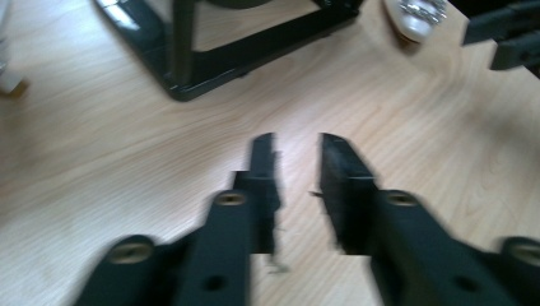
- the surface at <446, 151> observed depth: 29cm.
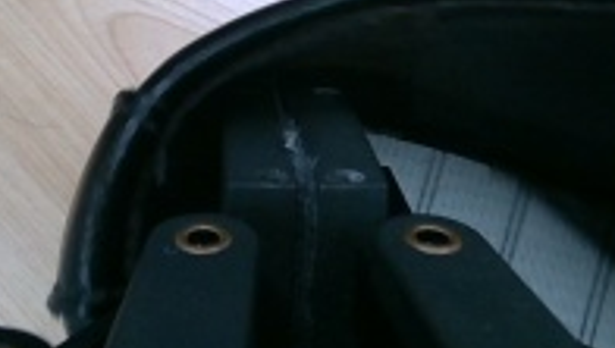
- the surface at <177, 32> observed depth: 18cm.
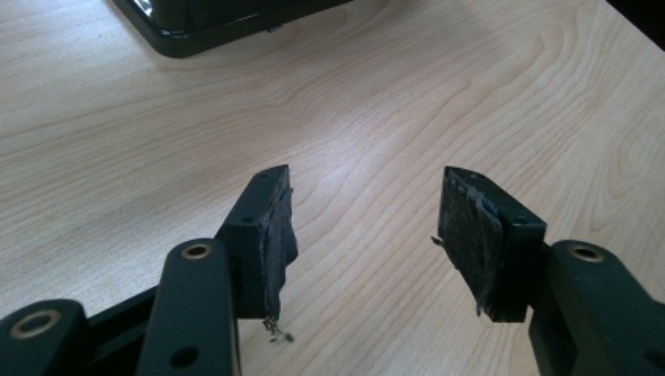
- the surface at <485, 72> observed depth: 26cm.
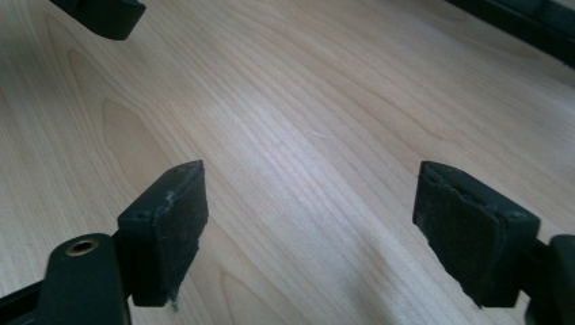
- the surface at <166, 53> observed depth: 20cm.
